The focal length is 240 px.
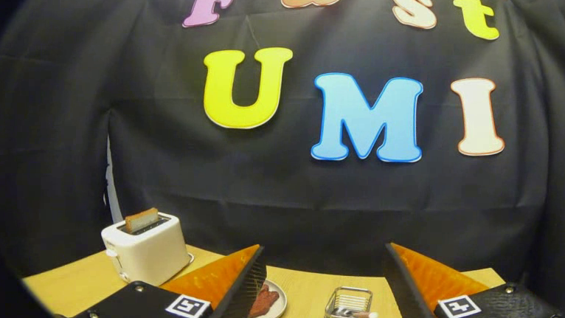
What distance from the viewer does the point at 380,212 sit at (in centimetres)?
60.0

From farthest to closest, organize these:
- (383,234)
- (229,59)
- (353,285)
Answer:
1. (229,59)
2. (383,234)
3. (353,285)

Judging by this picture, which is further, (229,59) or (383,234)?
(229,59)

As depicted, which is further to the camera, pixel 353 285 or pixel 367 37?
pixel 367 37

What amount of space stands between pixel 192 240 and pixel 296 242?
0.362 m

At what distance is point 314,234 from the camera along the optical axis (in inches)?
25.37

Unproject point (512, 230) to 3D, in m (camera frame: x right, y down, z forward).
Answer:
(0.679, 0.266, 0.448)

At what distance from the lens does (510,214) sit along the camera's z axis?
461 millimetres

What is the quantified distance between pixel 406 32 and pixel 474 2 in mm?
429

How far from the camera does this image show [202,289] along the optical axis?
9.1cm

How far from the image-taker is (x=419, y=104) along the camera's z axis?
1.911 ft

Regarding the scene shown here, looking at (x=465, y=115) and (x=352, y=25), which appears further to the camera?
(x=352, y=25)

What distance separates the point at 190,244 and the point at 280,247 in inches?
12.69

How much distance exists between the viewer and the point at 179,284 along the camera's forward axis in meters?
0.093

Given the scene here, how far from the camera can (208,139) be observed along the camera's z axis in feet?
2.390

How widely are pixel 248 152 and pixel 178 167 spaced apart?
260 millimetres

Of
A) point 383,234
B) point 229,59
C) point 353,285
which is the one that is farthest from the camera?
point 229,59

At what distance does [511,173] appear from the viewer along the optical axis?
1.564 feet

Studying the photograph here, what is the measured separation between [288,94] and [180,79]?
1.360 ft

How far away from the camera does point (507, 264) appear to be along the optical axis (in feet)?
1.453

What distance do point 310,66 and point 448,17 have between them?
552 millimetres

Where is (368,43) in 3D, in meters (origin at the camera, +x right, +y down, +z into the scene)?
(0.244, -0.406, 0.621)

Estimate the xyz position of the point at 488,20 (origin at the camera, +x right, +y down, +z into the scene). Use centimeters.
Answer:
(73.7, -61.7, 50.2)
